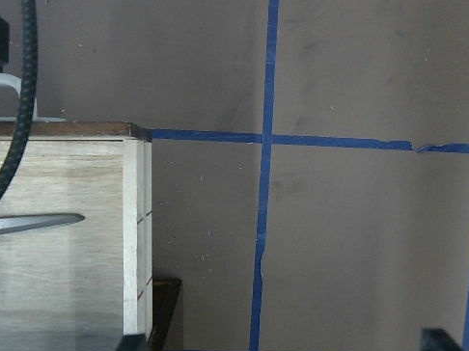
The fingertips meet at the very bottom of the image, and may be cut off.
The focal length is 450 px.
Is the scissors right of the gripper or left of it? Left.
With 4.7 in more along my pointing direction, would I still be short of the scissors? Yes.
